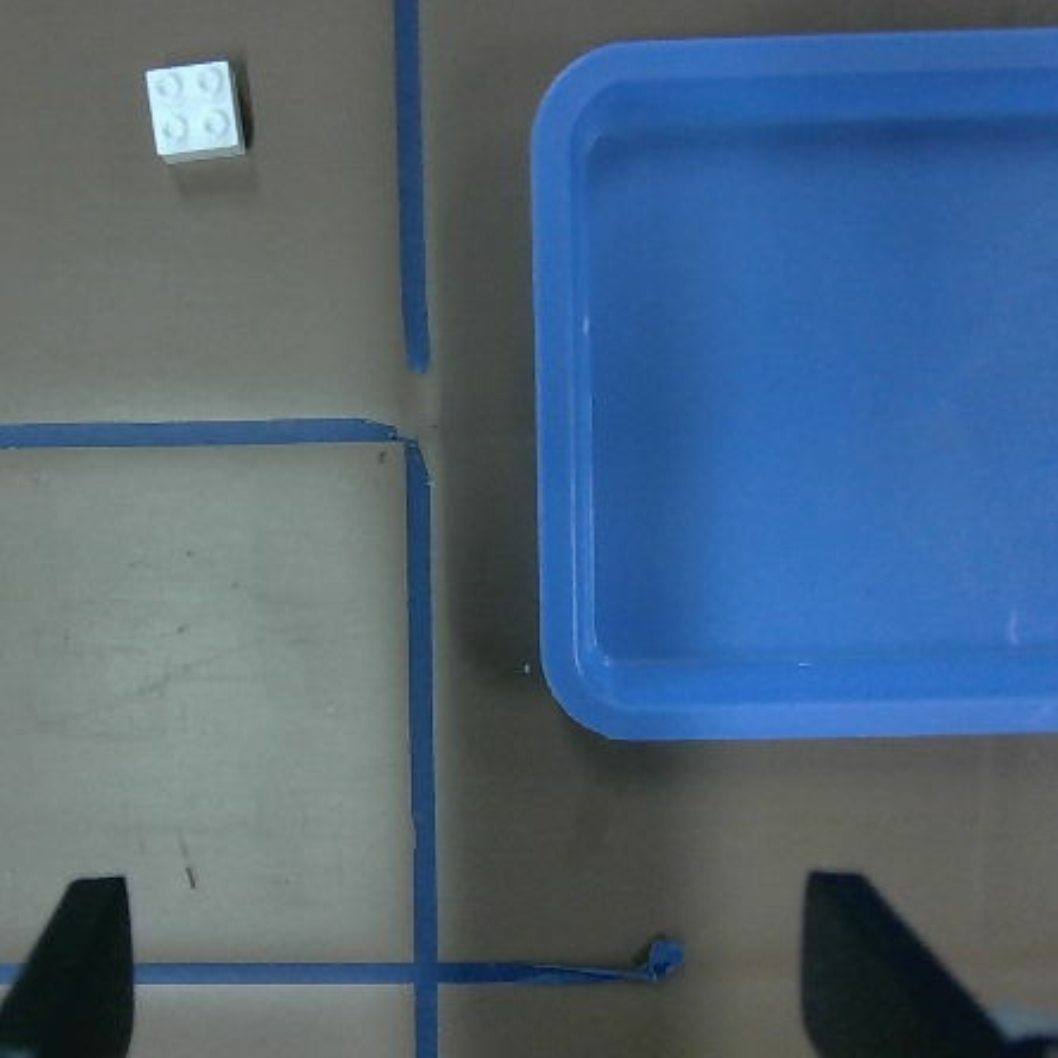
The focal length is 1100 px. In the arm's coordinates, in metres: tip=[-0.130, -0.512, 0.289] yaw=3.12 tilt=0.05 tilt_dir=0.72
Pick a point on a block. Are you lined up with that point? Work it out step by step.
Block: at (193, 101)
Going straight down, the gripper lands at: (442, 532)
Gap right in the image ≈ -0.096 m
Gap up in the image ≈ 0.170 m
Image right, in the arm's axes = (cos(yaw), sin(yaw)) = (cos(3.12), sin(3.12)) = (-1.000, 0.022)
Image up, in the arm's axes = (-sin(yaw), cos(yaw)) = (-0.022, -1.000)
Move = gap right × image right + gap up × image up = -0.096 × (-1.000, 0.022) + 0.170 × (-0.022, -1.000) = (0.092, -0.172) m
Target = tip + move = (-0.130, -0.512) + (0.092, -0.172) = (-0.038, -0.684) m
Length of the move = √(0.092² + (-0.172)²) = 0.195 m
Lined up (within 0.02 m)? 0.195 ≥ 0.02, so no
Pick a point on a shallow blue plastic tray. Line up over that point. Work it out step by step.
Shallow blue plastic tray: at (838, 262)
Going straight down, the gripper lands at: (442, 532)
Gap right in the image ≈ 0.155 m
Gap up in the image ≈ 0.107 m
Image right, in the arm's axes = (cos(yaw), sin(yaw)) = (cos(3.12), sin(3.12)) = (-1.000, 0.022)
Image up, in the arm's axes = (-sin(yaw), cos(yaw)) = (-0.022, -1.000)
Move = gap right × image right + gap up × image up = 0.155 × (-1.000, 0.022) + 0.107 × (-0.022, -1.000) = (-0.157, -0.104) m
Target = tip + move = (-0.130, -0.512) + (-0.157, -0.104) = (-0.287, -0.616) m
Length of the move = √((-0.157)² + (-0.104)²) = 0.188 m
Lined up before the move (within 0.02 m)? 0.188 ≥ 0.02, so no
